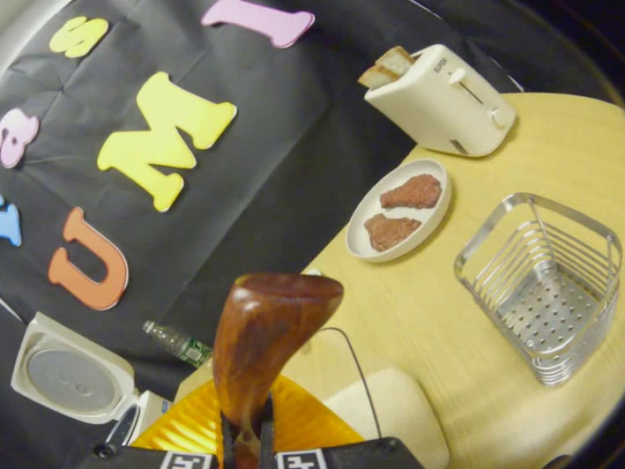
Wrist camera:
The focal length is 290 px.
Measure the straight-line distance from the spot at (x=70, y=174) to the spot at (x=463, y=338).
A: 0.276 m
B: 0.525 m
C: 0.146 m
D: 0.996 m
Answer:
D
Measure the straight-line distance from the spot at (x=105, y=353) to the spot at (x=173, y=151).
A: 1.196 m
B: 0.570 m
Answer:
B
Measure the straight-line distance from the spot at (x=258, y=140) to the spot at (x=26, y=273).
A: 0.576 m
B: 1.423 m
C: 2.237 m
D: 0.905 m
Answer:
D
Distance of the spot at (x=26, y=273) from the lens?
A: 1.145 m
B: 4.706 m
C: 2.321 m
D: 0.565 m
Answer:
D
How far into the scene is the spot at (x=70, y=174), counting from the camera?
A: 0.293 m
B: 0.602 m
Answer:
B
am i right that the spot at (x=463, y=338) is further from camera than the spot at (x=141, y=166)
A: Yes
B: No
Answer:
B
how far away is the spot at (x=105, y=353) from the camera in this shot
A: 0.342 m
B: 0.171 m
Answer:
A
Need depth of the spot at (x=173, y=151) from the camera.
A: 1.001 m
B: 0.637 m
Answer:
B
